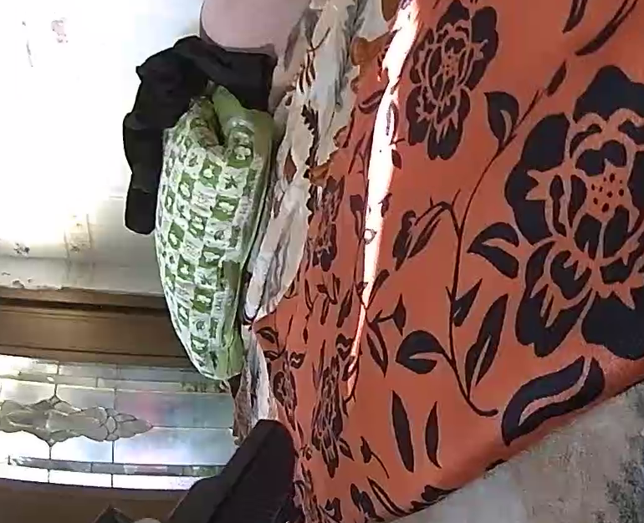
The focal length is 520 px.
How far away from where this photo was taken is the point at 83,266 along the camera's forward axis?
151.0 cm

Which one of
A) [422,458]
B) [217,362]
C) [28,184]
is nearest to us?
[422,458]

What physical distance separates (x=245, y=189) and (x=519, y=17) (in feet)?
2.091

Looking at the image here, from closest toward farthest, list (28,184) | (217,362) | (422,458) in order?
(422,458), (217,362), (28,184)

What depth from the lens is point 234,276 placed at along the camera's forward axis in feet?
2.844

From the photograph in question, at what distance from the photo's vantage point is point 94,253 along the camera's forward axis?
1479 millimetres

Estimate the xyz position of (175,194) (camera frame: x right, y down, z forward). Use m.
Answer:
(-0.239, -0.106, 0.803)

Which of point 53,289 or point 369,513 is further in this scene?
point 53,289

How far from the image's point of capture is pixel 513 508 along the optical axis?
0.169 meters

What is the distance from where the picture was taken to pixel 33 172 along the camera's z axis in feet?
4.071

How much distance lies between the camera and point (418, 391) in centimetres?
19.4

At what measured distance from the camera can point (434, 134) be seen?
0.203 metres

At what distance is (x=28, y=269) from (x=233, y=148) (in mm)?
1110

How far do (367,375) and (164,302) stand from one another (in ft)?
4.470

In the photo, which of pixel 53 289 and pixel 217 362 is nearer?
pixel 217 362

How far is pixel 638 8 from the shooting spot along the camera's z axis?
0.094 meters

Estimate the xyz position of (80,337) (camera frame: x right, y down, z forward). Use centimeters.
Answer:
(-72.3, 20.7, 139.2)

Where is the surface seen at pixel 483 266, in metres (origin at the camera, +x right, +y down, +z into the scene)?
(0.050, 0.002, 0.156)

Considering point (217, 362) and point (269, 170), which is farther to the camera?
point (217, 362)

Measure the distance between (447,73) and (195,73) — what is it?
725mm

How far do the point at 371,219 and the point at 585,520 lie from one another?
17.8 cm

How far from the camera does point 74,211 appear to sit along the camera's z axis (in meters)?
1.353

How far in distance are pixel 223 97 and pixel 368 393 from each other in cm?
69.0
